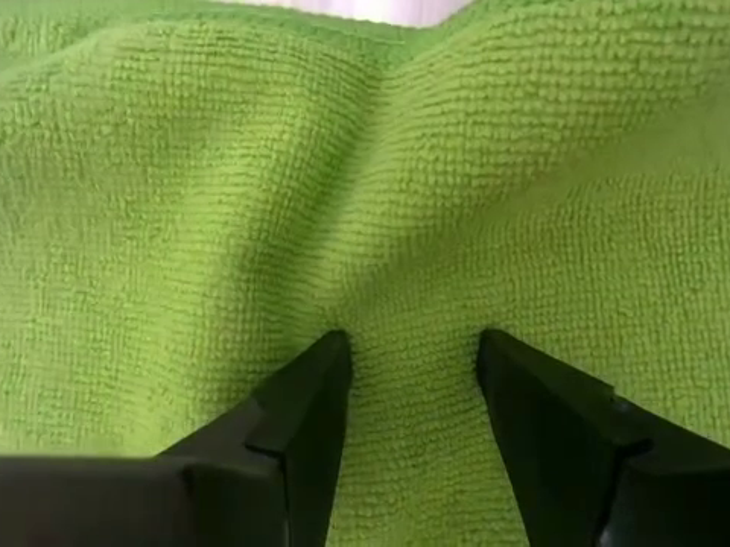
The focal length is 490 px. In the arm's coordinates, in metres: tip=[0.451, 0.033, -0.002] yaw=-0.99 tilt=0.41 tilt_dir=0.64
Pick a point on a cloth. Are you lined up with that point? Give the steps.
Cloth: at (184, 181)
Where the gripper would land: (415, 363)
Error right in the picture ≈ -0.054 m
Error up in the picture ≈ 0.042 m
Picture right, in the arm's axes = (cos(yaw), sin(yaw)) = (cos(-0.99), sin(-0.99)) = (0.549, -0.836)
Picture up, in the arm's axes = (-sin(yaw), cos(yaw)) = (0.836, 0.549)
Move = error right × picture right + error up × picture up = -0.054 × (0.549, -0.836) + 0.042 × (0.836, 0.549) = (0.005, 0.068) m
Target = tip + move = (0.451, 0.033) + (0.005, 0.068) = (0.456, 0.101) m
Distance to move = √(0.005² + 0.068²) = 0.068 m
Lined up (within 0.02 m)? 0.068 ≥ 0.02, so no
